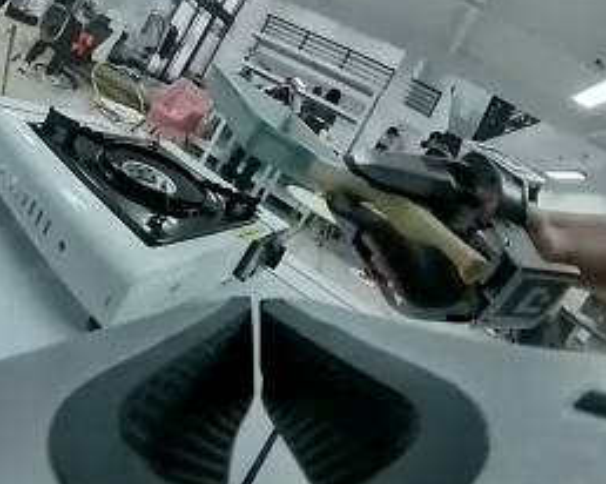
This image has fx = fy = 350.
* **true distance pixel (x=564, y=95) to pixel (x=445, y=402):** 4.5 m
* **pixel (x=548, y=22) distance to camera:** 2.3 m
* **Euclidean pixel (x=548, y=22)–pixel (x=81, y=76):** 4.8 m
* **pixel (x=477, y=266) distance to camera:** 0.2 m
* **pixel (x=557, y=167) depth value:** 4.4 m
* **line length pixel (x=477, y=266) to pixel (x=557, y=167):** 5.5 m
* **pixel (x=81, y=76) distance from viewpoint:** 3.2 m
